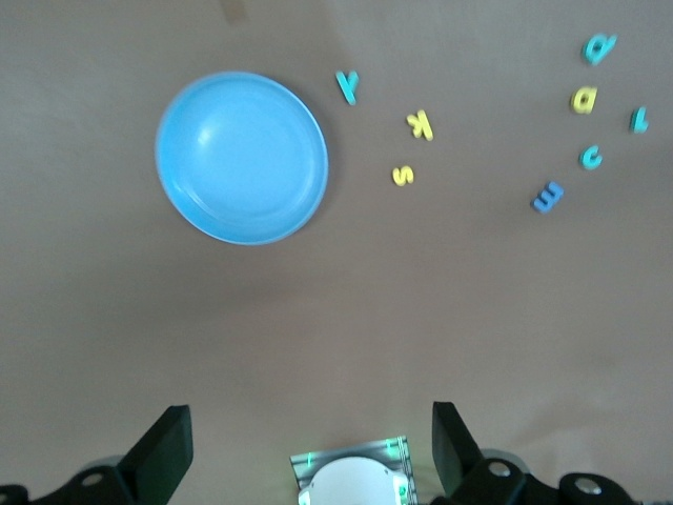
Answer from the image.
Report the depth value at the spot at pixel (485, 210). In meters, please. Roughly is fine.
Somewhere near 0.53 meters.
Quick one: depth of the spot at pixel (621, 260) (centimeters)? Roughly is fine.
I'd estimate 57 centimeters.
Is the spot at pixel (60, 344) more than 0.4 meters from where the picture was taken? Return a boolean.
True
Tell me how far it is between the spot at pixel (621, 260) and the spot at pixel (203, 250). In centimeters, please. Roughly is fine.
I'd say 57 centimeters.
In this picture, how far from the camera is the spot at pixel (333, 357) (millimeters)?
Roughly 600 millimeters from the viewpoint.
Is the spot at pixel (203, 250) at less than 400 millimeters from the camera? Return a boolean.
False
